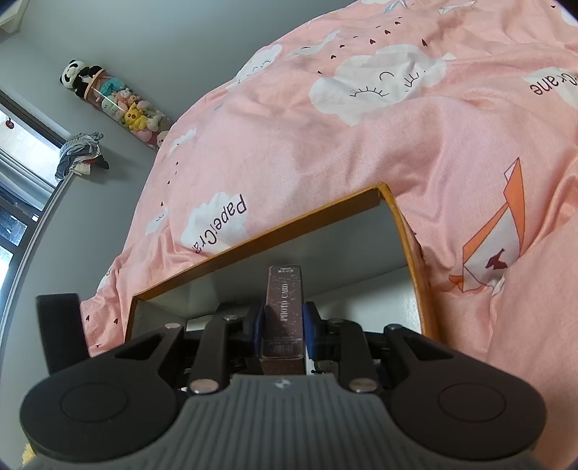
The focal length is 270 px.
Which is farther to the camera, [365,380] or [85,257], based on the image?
[85,257]

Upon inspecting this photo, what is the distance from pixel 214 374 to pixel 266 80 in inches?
19.36

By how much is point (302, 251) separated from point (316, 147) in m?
0.152

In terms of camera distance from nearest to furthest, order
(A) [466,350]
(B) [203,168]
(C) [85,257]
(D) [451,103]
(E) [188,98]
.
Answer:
(A) [466,350] → (D) [451,103] → (B) [203,168] → (C) [85,257] → (E) [188,98]

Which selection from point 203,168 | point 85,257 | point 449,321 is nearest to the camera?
point 449,321

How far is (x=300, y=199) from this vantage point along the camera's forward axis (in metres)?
0.287

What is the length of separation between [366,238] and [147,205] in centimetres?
76.3

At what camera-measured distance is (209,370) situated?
62 mm

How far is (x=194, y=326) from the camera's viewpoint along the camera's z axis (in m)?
0.324

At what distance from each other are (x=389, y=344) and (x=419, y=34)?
1.579 feet

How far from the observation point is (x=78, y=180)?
132.9 centimetres

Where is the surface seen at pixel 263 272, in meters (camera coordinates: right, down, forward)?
(-0.019, 0.024, 0.231)

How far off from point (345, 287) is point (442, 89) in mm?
270

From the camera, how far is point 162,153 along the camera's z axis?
3.074 ft

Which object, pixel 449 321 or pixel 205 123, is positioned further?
pixel 205 123

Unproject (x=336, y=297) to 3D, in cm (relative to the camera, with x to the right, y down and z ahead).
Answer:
(5.0, 5.2, 25.7)

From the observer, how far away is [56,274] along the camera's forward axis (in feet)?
3.539

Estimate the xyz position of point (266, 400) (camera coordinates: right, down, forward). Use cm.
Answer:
(-0.4, 3.3, 4.9)

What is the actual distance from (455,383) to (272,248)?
0.535 ft

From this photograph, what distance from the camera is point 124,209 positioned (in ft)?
5.193

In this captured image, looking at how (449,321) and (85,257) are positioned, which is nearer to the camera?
(449,321)

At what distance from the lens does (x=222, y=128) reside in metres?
0.415

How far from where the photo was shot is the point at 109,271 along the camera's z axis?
61.2 cm
